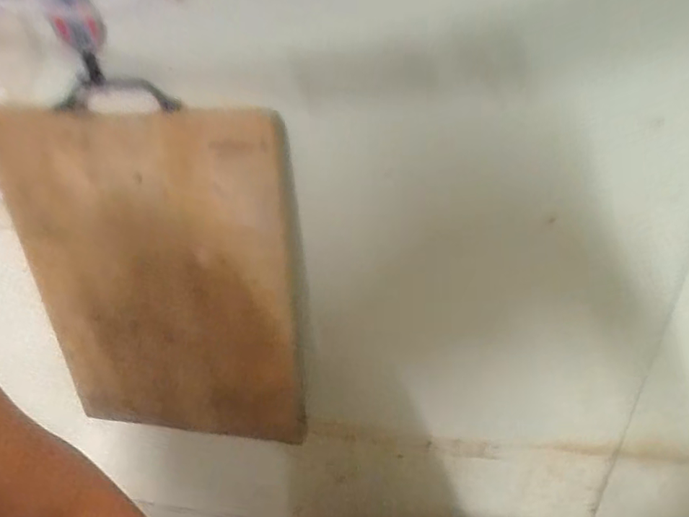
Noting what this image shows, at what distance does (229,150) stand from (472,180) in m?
0.242

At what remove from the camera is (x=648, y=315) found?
57.1cm

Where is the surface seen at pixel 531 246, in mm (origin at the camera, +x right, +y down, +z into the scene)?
(206, -13, 584)

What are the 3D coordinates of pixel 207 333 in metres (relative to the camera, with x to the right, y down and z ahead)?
(-0.145, 0.079, 0.555)

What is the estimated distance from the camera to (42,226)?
0.517 m

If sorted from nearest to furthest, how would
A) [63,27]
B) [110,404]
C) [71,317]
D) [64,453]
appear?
[64,453] → [63,27] → [71,317] → [110,404]

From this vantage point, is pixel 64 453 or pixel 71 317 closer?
pixel 64 453

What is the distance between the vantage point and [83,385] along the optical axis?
0.661 meters

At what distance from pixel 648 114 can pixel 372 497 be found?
2.037 feet

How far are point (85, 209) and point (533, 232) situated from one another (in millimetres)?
460

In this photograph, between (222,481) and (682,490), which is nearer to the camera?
(682,490)

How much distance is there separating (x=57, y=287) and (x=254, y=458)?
382 mm

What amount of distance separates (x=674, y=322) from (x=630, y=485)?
0.260m

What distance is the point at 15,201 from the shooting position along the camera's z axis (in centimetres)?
51.0

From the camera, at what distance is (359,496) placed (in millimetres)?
782

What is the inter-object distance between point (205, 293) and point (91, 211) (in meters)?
0.134

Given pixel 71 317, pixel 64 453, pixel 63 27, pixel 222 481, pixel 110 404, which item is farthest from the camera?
pixel 222 481

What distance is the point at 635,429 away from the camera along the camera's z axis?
58.8 centimetres

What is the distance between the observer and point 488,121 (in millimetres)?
466

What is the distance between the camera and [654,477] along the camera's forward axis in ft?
2.056

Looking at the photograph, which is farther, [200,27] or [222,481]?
[222,481]

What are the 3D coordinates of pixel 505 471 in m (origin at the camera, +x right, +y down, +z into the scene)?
(0.203, 0.268, 0.667)

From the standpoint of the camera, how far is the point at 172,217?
0.501 m
